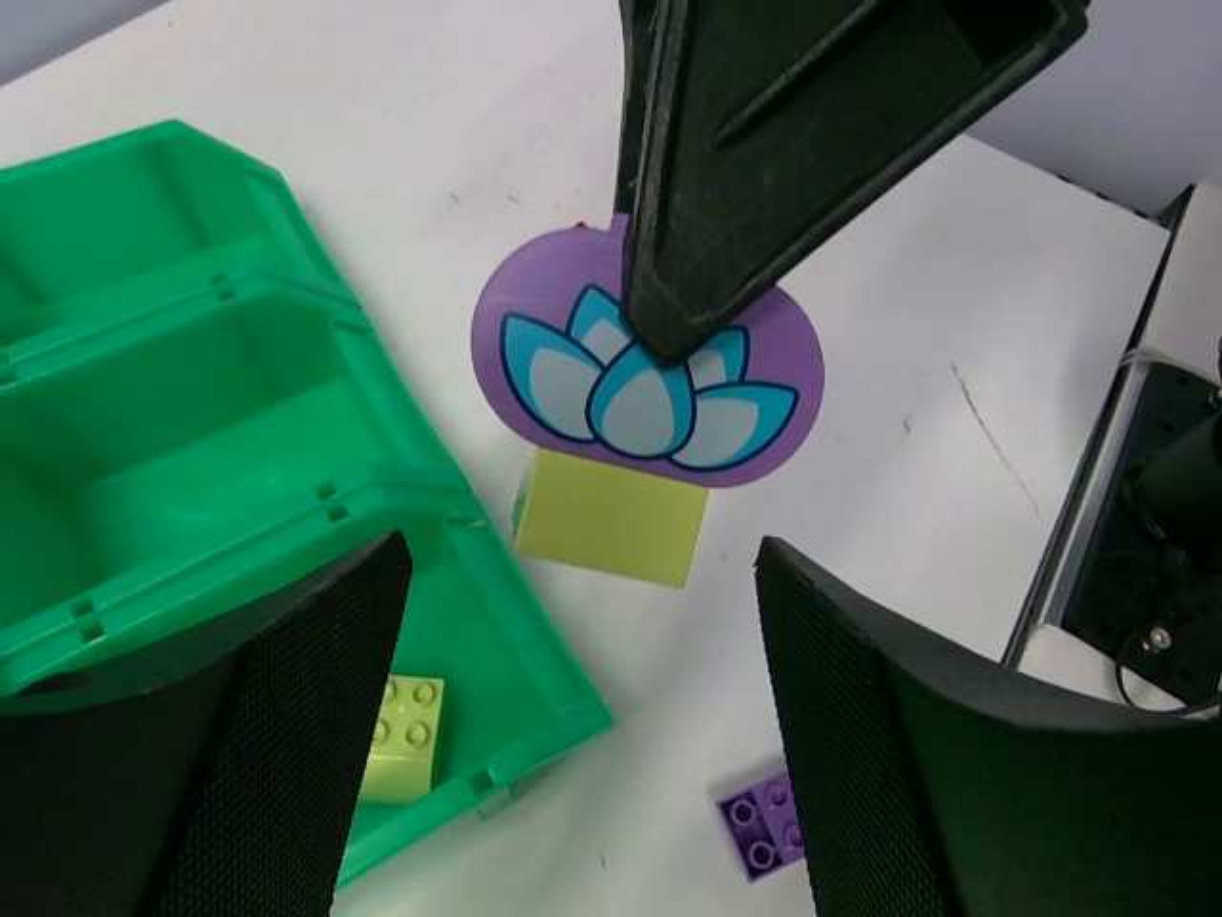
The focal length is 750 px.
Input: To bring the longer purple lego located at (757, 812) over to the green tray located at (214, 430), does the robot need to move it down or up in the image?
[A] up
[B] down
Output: [A]
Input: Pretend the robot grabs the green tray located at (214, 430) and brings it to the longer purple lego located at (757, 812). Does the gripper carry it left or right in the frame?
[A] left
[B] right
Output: [B]
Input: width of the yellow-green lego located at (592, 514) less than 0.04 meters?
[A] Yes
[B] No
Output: [A]
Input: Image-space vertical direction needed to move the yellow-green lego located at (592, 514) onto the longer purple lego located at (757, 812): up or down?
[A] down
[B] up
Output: [A]
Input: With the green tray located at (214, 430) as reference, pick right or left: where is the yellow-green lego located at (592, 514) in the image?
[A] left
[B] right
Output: [B]
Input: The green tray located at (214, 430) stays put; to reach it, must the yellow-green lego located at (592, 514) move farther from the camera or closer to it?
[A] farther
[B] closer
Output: [A]
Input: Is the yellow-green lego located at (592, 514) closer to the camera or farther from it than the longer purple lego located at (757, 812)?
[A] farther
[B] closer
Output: [B]
